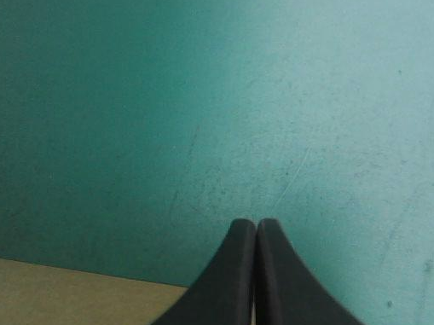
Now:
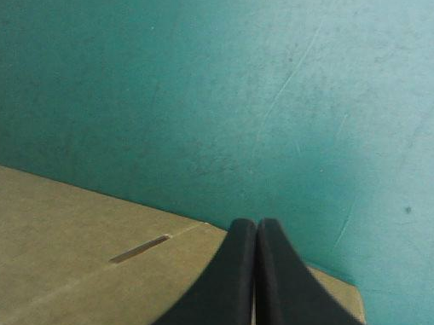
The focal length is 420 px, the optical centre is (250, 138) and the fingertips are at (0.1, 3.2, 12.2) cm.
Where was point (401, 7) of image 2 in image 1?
[373, 133]
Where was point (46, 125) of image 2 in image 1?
[76, 230]
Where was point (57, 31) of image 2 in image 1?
[93, 149]
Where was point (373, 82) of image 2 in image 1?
[354, 192]
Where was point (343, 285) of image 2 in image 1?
out of view
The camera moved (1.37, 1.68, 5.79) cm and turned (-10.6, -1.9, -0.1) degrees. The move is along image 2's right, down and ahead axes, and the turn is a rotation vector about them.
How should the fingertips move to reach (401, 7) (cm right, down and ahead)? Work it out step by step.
Same point in image 1: (373, 133)
Lens distortion: small
With the camera's turn undone = (373, 133) rotated by (10.6, 1.9, 0.1) degrees = (391, 54)
Parallax in y = 54 − 7 = 47 px
Pixels from centre = 54 − 138 = -84 px
Depth = (focal length × move down − pixels from centre × move ahead) / parallax = (420 × 1.68 − (-84) × 5.79) / 47 = (705.6 − (-486.36)) / 47 = 1191.96 / 47 = 25.4 cm
Right of the camera = (x − centre x) × depth / focal length = (401 − 250) × 25.4 / 420 = 9.1 cm
Down from the camera = (y − centre y) × depth / focal length = (7 − 138) × 25.4 / 420 = -7.9 cm
Offset = (right, down, depth) − fingertips = (9.1, -7.9, 25.4) − (0.1, 3.2, 12.2) = (9.0, -11.1, 13.2) cm
Would the fingertips close on that exact spot? no
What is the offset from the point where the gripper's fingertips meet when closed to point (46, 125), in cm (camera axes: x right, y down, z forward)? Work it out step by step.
Same point in image 1: (76, 230)
Lens distortion: small
With the camera's turn undone = (76, 230) rotated by (10.6, 1.9, 0.1) degrees = (96, 150)
Parallax in x = 96 − 46 = 50 px
Pixels from centre = 96 − 250 = -154 px
Depth = (focal length × move right − pixels from centre × move ahead) / parallax = (420 × 1.37 − (-154) × 5.79) / 50 = (575.4 − (-891.66)) / 50 = 1467.06 / 50 = 29.3 cm
Right of the camera ≈ -14.1 cm
Down from the camera ≈ -0.9 cm
Offset = (right, down, depth) − fingertips = (-14.1, -0.9, 29.3) − (0.1, 3.2, 12.2) = (-14.2, -4.1, 17.1) cm
Would the fingertips close on that exact spot? no
